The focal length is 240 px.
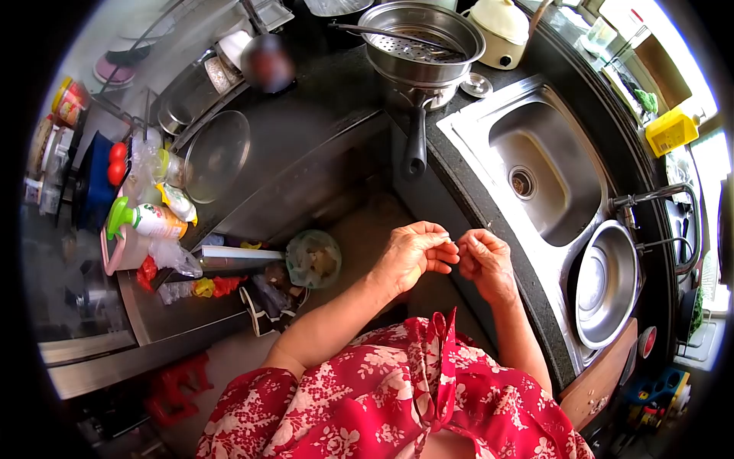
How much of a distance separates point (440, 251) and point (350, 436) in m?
0.269

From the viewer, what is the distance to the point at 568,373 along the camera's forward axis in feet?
1.240

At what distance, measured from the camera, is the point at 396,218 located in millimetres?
1176

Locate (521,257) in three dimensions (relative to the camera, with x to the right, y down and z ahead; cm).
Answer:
(28.9, 5.3, 41.2)

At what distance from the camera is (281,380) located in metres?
0.179

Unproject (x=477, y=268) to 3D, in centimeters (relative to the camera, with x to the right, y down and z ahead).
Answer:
(14.5, 5.4, 31.9)

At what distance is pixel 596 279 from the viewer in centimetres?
47.0

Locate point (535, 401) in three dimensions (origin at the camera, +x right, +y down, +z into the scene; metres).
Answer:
(0.155, 0.167, 0.145)

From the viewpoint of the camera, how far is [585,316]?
0.463 metres

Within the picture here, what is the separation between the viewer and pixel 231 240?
787mm

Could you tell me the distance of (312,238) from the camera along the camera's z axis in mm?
1007

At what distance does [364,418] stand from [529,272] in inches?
16.88

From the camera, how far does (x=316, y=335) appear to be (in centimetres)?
28.2

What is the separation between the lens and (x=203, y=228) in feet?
1.484

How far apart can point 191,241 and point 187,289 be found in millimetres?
338

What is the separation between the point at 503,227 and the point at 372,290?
0.989 feet
